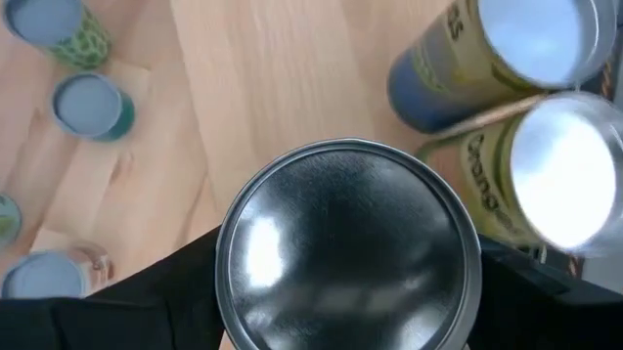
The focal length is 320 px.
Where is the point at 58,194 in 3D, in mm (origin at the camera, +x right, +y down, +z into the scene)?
(-261, 20, 323)

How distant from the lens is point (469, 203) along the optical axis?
153mm

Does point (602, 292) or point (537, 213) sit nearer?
point (602, 292)

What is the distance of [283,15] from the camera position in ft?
0.726

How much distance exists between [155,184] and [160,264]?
0.299 metres

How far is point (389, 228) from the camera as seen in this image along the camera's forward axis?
0.267 feet

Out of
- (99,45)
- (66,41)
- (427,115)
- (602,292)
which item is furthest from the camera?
(99,45)

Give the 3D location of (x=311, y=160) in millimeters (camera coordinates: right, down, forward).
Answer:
(0, -4, 82)

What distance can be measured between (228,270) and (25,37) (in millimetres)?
342

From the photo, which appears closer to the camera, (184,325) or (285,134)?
(184,325)

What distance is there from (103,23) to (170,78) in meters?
0.092

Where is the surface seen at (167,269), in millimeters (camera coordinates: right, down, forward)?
(-31, 21, 69)

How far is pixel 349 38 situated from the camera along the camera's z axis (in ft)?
0.746

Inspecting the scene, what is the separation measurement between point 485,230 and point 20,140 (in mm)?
422

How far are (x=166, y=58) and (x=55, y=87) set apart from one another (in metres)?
0.109

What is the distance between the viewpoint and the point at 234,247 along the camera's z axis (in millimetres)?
81

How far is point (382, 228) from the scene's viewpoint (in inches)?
3.20

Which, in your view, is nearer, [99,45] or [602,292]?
[602,292]

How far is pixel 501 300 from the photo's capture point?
0.072 m

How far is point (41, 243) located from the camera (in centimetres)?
31.7

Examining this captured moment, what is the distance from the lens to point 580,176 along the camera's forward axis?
0.441 feet

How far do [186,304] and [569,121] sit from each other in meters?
0.161

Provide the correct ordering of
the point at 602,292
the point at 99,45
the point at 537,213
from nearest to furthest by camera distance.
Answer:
the point at 602,292
the point at 537,213
the point at 99,45
